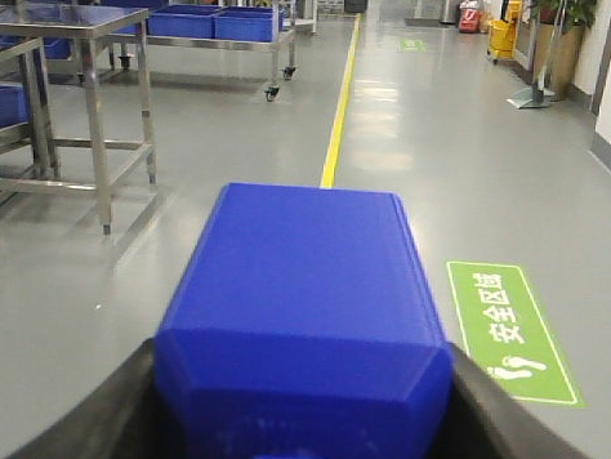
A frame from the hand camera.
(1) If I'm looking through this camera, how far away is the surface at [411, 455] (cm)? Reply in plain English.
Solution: Maybe 9.0 cm.
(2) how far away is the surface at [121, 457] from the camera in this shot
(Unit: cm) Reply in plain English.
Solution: Roughly 8.2 cm from the viewpoint.
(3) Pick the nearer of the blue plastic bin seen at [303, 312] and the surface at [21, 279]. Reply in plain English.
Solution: Going with the blue plastic bin seen at [303, 312].
